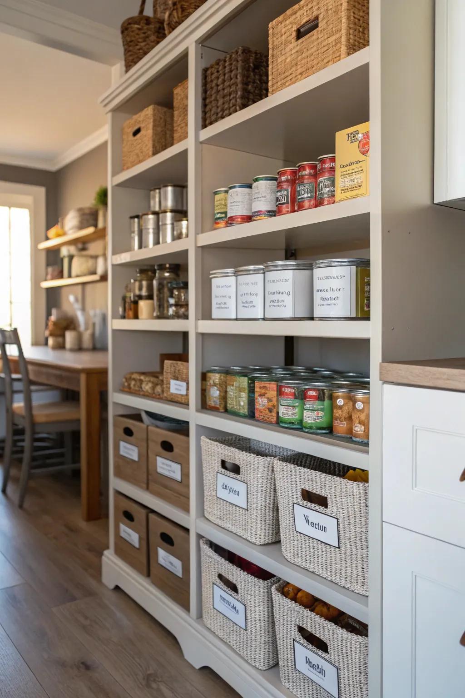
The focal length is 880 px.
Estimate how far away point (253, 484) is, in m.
2.175
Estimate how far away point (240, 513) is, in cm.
223.6
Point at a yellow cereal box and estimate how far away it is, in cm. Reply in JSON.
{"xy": [353, 162], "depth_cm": 189.6}
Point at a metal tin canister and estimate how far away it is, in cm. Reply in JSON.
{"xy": [341, 289], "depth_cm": 194.2}
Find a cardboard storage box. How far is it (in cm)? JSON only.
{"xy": [169, 558], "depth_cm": 257.3}
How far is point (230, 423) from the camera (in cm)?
226.0
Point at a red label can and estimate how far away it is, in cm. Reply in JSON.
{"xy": [326, 180], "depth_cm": 199.2}
